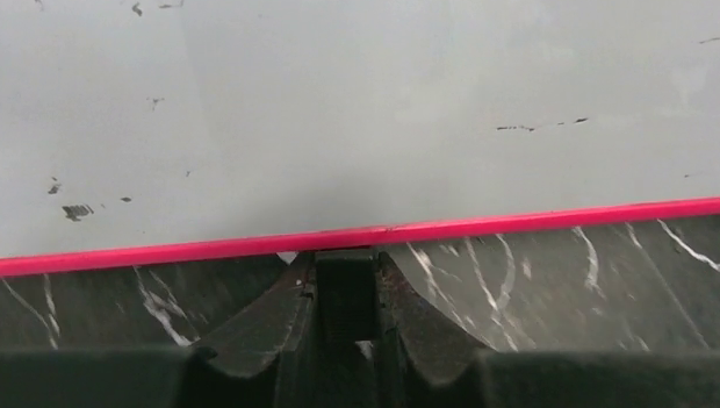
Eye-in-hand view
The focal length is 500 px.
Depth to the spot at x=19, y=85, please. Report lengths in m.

Maybe 0.108 m.

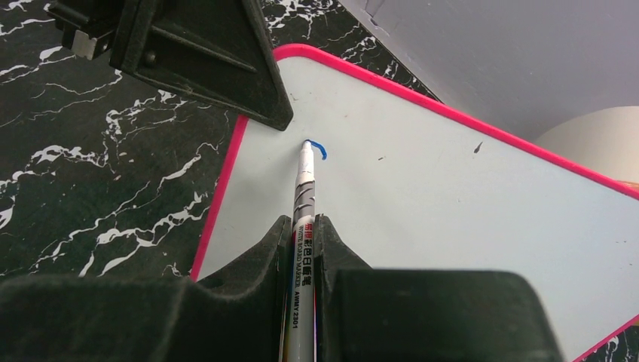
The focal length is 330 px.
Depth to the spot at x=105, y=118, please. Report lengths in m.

Maybe 0.366 m.

